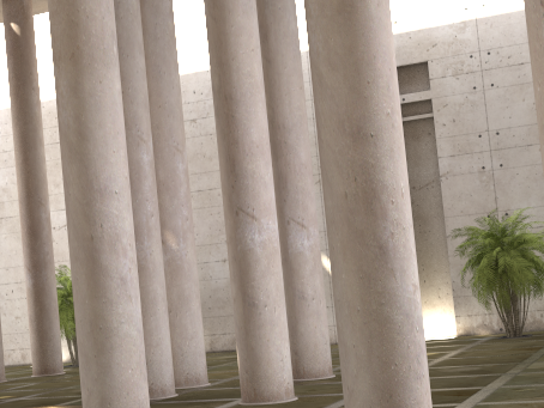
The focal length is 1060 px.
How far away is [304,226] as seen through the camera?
63.1ft

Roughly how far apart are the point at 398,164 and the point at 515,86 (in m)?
19.1

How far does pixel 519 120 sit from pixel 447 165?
7.01 ft

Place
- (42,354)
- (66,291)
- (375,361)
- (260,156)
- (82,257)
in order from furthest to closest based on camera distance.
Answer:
(66,291) > (42,354) > (260,156) > (82,257) > (375,361)

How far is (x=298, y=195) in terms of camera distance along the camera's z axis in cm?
1926

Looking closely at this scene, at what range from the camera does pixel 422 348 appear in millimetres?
9802

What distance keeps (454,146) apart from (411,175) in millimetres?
1396

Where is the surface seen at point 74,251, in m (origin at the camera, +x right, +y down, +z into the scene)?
(-2.32, 0.56, 12.37)

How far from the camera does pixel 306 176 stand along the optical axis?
1938 centimetres

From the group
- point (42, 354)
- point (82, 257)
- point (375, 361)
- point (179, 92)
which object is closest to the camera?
point (375, 361)

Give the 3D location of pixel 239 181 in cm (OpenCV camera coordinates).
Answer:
(-50, -34, 1585)

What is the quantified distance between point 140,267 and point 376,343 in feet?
29.3

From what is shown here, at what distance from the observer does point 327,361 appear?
19.2m

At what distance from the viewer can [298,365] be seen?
19.1 metres

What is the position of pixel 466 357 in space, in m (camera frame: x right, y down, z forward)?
(3.80, 3.02, 21.18)

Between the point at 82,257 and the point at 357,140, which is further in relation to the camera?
the point at 82,257

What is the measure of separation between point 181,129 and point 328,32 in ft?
34.2

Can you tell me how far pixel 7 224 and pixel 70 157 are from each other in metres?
21.8

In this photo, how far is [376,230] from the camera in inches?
382

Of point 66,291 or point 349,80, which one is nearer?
point 349,80

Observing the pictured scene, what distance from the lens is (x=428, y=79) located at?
1145 inches

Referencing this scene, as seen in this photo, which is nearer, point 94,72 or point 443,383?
point 94,72

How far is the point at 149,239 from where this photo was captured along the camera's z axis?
18.1 metres
